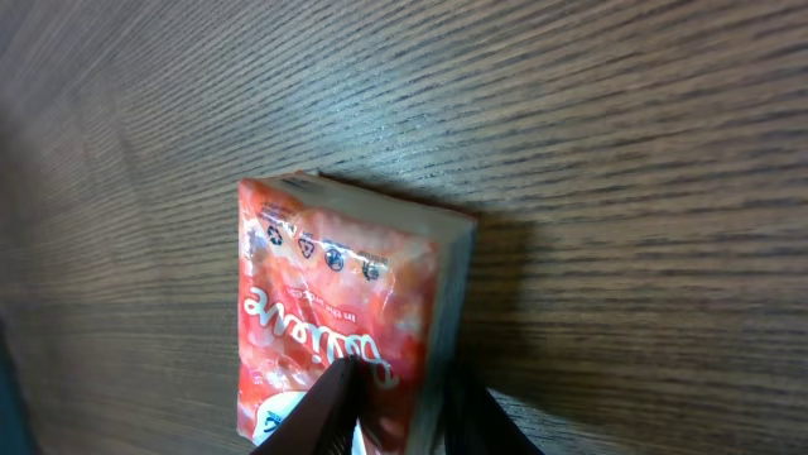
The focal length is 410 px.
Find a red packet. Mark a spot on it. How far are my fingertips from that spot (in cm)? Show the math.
Where the fingertips would meet: at (399, 377), depth ~ 9.5 cm
Red packet: at (355, 254), depth ~ 8.2 cm
Forward = object depth - fingertip depth = 8.2 - 9.5 = -1.3 cm
Right of the fingertips ~ -0.9 cm
Down from the fingertips ~ -2.9 cm
Total distance = sqrt(forward**2 + right**2 + down**2) = sqrt((-1.3)**2 + (-0.9)**2 + (-2.9)**2) = 3.3 cm
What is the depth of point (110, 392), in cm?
22.6
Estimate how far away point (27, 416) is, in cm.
32.7
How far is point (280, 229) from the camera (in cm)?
9.1
